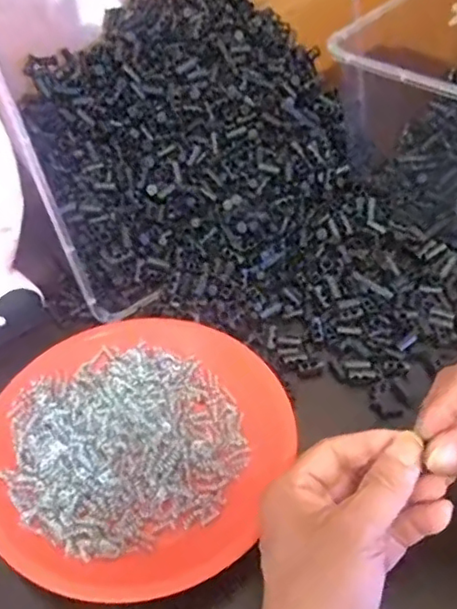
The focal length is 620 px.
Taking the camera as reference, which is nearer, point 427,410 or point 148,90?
point 427,410

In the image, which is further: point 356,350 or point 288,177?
point 288,177

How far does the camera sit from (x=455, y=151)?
563 millimetres

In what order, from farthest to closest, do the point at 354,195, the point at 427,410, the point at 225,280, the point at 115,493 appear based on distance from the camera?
the point at 354,195, the point at 225,280, the point at 115,493, the point at 427,410

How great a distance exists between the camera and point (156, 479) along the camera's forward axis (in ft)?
1.252

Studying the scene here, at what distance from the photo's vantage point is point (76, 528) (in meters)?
0.358

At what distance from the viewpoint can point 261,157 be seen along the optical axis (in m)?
0.526

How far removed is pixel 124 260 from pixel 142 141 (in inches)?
4.20

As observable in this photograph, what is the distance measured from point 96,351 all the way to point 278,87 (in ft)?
0.903

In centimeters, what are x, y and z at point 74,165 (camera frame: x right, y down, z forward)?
(-12.3, -11.1, 50.0)

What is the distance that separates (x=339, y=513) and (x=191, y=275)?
9.52 inches

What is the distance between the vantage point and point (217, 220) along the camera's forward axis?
49.8 centimetres

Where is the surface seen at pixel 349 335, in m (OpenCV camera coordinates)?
(0.089, 0.023, 0.458)

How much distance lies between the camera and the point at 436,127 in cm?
58.2

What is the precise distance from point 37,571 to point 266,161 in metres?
0.357

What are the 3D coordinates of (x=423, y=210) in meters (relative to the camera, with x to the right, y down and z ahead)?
(0.165, -0.079, 0.535)

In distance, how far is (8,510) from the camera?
359 mm

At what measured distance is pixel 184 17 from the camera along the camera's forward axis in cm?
54.4

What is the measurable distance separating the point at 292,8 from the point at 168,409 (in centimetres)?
52.7

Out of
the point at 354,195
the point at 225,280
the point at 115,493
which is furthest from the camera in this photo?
the point at 354,195

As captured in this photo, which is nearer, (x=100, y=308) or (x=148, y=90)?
(x=100, y=308)

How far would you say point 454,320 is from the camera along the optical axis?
462 mm

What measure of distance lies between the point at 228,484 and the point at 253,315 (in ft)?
0.448
